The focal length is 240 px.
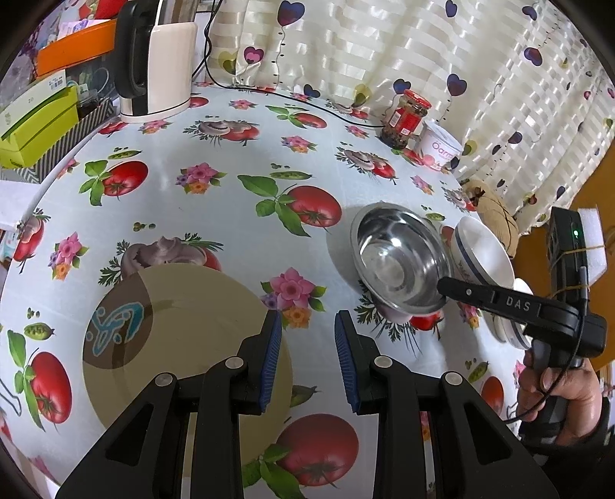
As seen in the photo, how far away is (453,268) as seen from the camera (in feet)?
0.744

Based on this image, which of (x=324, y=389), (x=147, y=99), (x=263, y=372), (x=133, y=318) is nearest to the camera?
(x=263, y=372)

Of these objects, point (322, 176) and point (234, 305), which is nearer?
point (234, 305)

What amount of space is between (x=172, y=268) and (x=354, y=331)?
13.0cm

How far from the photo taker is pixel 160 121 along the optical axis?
11.54 inches

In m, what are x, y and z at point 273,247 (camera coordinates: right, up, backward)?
(-0.031, 0.010, -0.226)

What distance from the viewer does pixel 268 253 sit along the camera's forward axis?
0.220 m

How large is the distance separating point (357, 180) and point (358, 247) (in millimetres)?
161

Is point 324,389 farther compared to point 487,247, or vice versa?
point 487,247

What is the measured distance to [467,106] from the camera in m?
0.398

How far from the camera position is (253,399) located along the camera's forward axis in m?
0.064

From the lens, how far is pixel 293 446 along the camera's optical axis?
0.136 m

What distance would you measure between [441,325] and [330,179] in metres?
0.236

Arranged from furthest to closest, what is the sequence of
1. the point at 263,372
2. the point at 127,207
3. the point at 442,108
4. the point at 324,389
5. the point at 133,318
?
the point at 442,108 > the point at 127,207 > the point at 324,389 > the point at 133,318 > the point at 263,372

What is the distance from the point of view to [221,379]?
0.216ft

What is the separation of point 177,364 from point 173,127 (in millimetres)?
344

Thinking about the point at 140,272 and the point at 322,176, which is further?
the point at 322,176

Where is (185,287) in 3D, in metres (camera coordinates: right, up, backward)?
(-0.085, -0.021, -0.151)

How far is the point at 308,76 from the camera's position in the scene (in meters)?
0.431

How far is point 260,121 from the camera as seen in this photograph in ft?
1.174

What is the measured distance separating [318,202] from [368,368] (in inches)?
9.04

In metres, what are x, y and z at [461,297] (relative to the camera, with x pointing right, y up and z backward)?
(0.142, -0.036, -0.179)

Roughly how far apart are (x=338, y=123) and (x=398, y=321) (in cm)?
41.5
